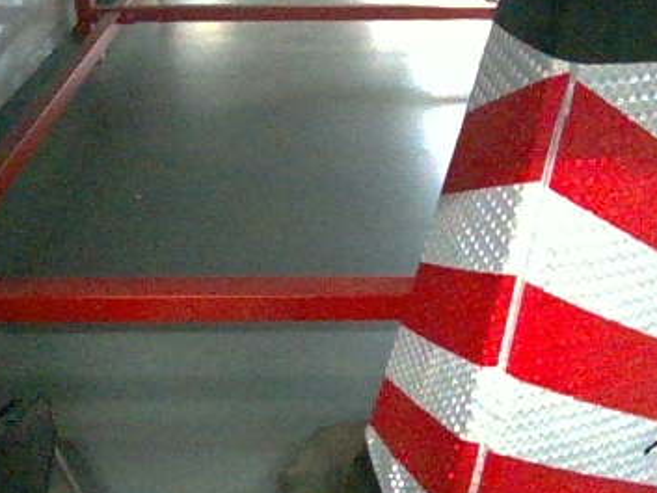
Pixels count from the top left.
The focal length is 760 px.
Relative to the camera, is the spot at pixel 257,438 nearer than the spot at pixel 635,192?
no
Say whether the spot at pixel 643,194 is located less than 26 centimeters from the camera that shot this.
no
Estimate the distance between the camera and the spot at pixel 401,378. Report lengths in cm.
approx. 64.1 centimeters
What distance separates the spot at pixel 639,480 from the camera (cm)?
approx. 57.5 centimeters
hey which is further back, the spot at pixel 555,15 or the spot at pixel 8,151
the spot at pixel 8,151
